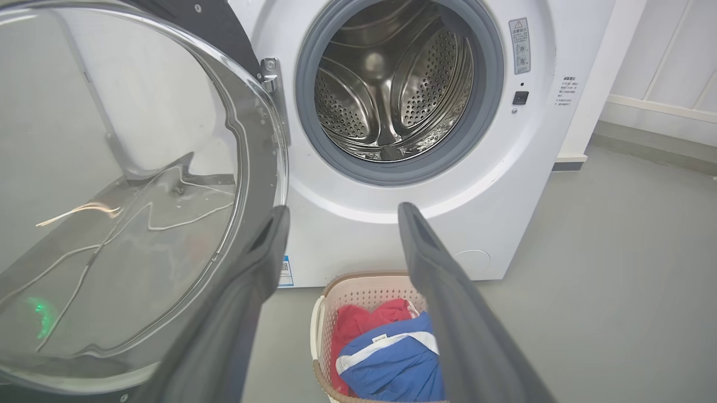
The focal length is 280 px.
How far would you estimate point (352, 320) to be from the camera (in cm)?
57.8

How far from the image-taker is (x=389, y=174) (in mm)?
537

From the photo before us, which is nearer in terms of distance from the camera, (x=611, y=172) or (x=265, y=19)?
(x=265, y=19)

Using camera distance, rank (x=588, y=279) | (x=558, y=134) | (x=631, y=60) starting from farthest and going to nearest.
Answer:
(x=631, y=60) > (x=588, y=279) > (x=558, y=134)

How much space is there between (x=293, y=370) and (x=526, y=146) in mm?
622

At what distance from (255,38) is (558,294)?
0.875 metres

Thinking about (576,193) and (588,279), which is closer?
(588,279)

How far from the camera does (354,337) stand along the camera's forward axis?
0.553 metres

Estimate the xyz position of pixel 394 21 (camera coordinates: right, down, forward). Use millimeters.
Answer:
(101, -454, 715)

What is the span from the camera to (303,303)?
2.225ft

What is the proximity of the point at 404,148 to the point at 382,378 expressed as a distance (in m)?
0.421

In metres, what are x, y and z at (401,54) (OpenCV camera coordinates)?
(0.130, -0.397, 0.776)

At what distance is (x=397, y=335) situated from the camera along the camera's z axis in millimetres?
467

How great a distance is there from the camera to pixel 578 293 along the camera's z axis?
0.688 metres

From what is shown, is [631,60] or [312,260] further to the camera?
[631,60]

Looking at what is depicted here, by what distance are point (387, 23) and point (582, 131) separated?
3.237ft

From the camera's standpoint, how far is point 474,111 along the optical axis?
0.485 metres

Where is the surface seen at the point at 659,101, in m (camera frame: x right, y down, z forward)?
(1.606, -0.488, 1.358)

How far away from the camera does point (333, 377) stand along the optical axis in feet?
1.549

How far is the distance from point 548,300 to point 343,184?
0.598m

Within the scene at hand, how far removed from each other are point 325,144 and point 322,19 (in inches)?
7.61

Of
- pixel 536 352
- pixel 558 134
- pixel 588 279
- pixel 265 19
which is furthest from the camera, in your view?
pixel 588 279

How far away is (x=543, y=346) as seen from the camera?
0.579 meters
